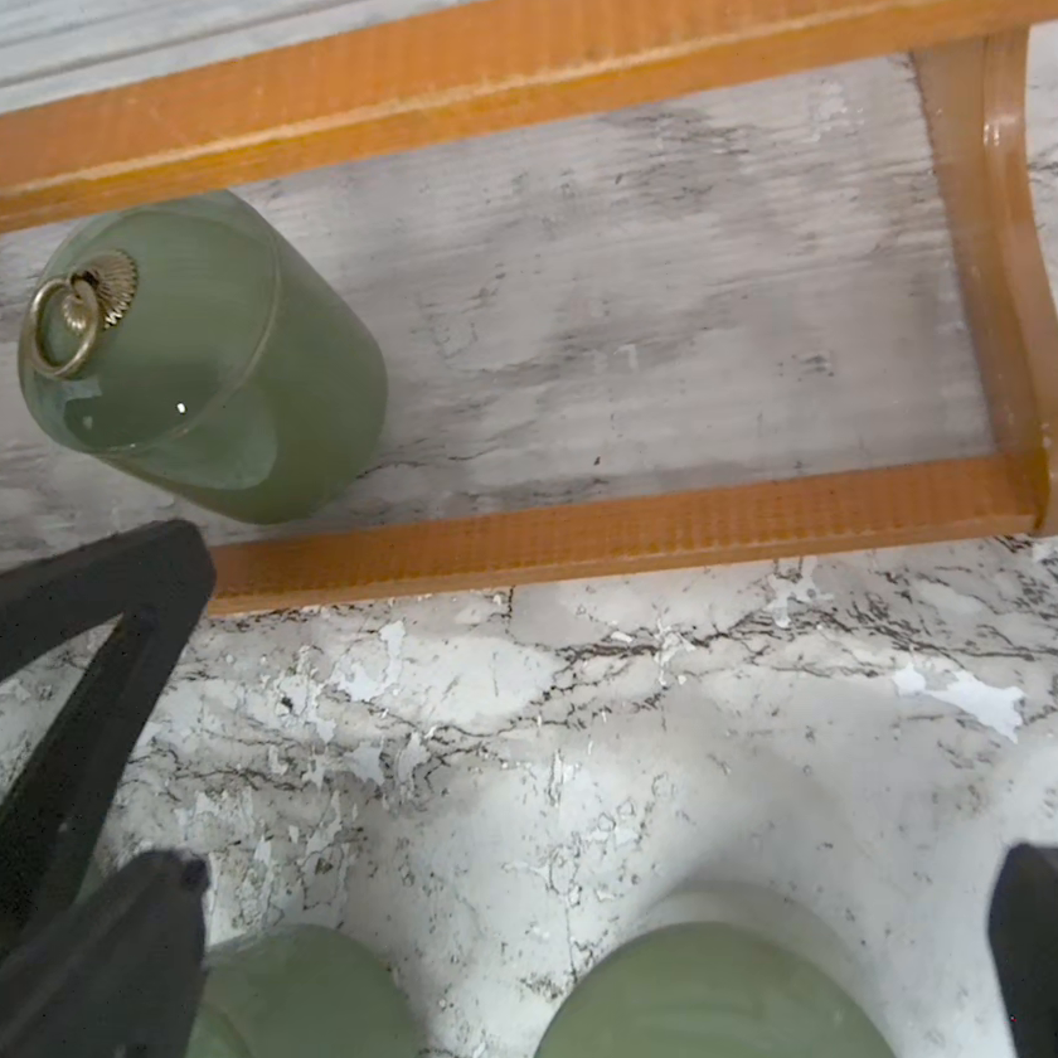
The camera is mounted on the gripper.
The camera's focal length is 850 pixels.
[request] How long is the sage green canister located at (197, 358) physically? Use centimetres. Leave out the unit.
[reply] 9.6
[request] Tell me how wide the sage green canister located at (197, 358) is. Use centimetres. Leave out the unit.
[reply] 6.8
